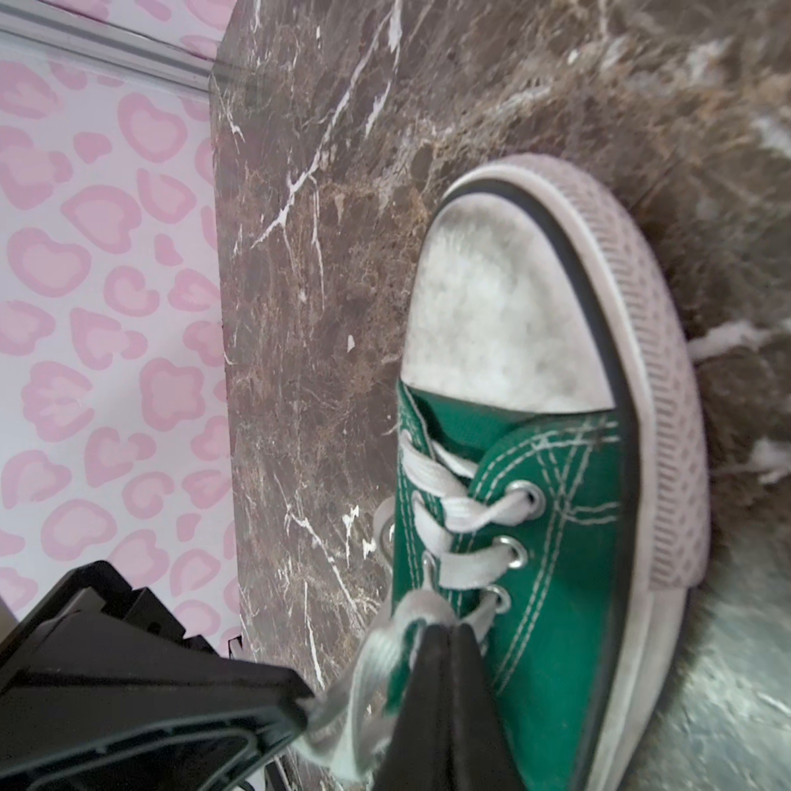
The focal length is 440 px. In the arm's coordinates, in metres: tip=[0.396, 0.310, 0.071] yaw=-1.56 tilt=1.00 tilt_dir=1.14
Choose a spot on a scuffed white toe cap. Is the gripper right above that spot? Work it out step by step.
Scuffed white toe cap: pixel (499, 341)
Where the gripper would land: (539, 603)
Offset right in the image ≈ -0.002 m
Offset up in the image ≈ 0.061 m
Image right, in the arm's axes = (cos(yaw), sin(yaw)) = (cos(-1.56), sin(-1.56)) = (0.011, -1.000)
Image up, in the arm's axes = (-sin(yaw), cos(yaw)) = (1.000, 0.011)
Move = offset right · image right + offset up · image up = -0.002 · (0.011, -1.000) + 0.061 · (1.000, 0.011) = (0.061, 0.003) m
Target = tip + move = (0.396, 0.310) + (0.061, 0.003) = (0.457, 0.313) m
Distance to move = √(0.061² + 0.003²) = 0.061 m
Lined up (within 0.02 m)? 0.061 ≥ 0.02, so no
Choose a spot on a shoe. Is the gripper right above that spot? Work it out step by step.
Shoe: pixel (548, 512)
Where the gripper would land: (539, 603)
Offset right in the image ≈ 0.005 m
Offset up in the image ≈ 0.025 m
Image right, in the arm's axes = (cos(yaw), sin(yaw)) = (cos(-1.56), sin(-1.56)) = (0.011, -1.000)
Image up, in the arm's axes = (-sin(yaw), cos(yaw)) = (1.000, 0.011)
Move = offset right · image right + offset up · image up = 0.005 · (0.011, -1.000) + 0.025 · (1.000, 0.011) = (0.025, -0.005) m
Target = tip + move = (0.396, 0.310) + (0.025, -0.005) = (0.421, 0.305) m
Distance to move = √(0.025² + (-0.005)²) = 0.025 m
Lined up (within 0.02 m)? 0.025 ≥ 0.02, so no
